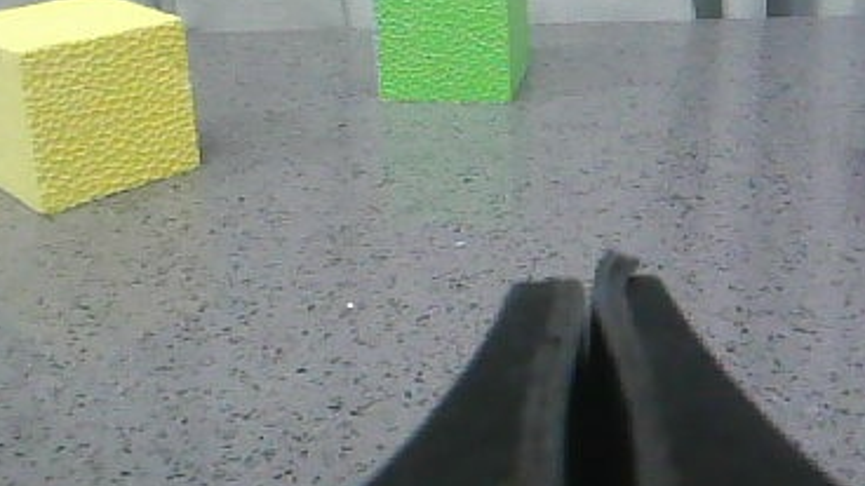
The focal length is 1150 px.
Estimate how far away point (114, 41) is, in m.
0.408
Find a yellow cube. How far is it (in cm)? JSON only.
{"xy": [74, 85], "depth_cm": 40.1}
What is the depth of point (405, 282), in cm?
35.4
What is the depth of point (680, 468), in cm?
7.9
